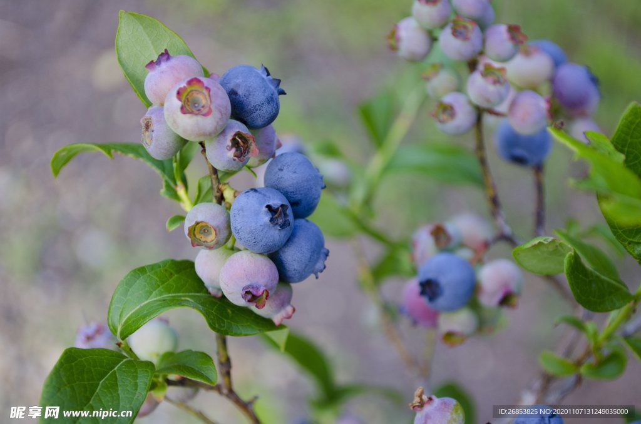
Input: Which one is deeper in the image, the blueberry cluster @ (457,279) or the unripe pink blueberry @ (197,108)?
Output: The blueberry cluster
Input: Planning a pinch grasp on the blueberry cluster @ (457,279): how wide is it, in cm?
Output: 2.8 cm
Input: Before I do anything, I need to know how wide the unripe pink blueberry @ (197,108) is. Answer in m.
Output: 0.012 m
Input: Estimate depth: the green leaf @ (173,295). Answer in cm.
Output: 17.6 cm
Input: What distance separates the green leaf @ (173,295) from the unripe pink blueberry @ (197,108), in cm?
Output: 3.8 cm
